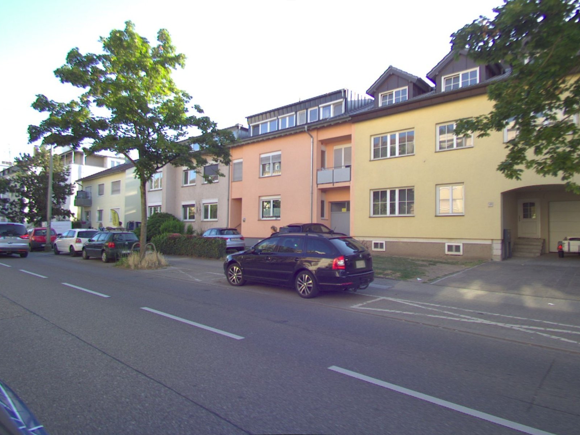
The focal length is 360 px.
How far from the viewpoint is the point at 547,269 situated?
12.3 meters

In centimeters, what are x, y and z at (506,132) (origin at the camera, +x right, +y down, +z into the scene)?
(956, -363, 1584)

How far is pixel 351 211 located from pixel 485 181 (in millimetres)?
7140

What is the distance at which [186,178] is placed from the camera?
34828mm

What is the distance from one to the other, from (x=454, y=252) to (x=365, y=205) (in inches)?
206

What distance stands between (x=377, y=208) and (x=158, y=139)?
46.2ft

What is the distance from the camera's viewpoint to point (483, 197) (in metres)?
16.2

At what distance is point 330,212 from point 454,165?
8.48 metres

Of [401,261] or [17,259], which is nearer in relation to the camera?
[401,261]

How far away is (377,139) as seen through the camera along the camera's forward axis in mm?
20131

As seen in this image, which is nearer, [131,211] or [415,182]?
[415,182]

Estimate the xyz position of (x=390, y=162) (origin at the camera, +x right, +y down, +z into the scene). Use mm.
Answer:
(5395, -2882, 19306)

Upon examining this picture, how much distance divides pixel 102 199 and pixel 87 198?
4.73 metres

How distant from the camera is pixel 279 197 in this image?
24.9 m

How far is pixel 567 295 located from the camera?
853 centimetres

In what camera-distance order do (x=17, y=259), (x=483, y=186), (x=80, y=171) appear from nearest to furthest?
(x=483, y=186) → (x=17, y=259) → (x=80, y=171)

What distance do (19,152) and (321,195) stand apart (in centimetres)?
3912

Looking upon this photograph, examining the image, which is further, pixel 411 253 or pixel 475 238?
pixel 411 253

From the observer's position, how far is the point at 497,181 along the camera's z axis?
15839mm

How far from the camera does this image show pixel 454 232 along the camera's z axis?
55.8 ft

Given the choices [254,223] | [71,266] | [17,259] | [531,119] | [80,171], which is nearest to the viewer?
[531,119]

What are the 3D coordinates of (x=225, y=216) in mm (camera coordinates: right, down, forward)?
(-5118, -33, 28666)

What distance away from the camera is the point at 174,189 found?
33559 millimetres
